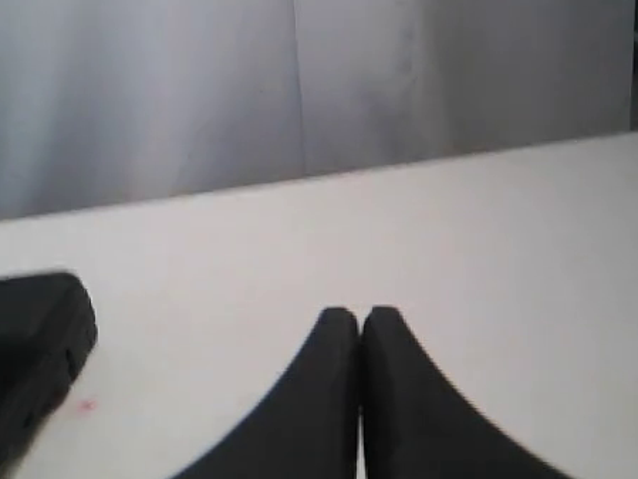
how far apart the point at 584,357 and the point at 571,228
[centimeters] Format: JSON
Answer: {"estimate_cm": 15.7}
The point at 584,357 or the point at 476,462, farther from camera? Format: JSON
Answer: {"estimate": "point at 584,357"}
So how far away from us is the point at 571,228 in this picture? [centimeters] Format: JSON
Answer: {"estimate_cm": 55.8}
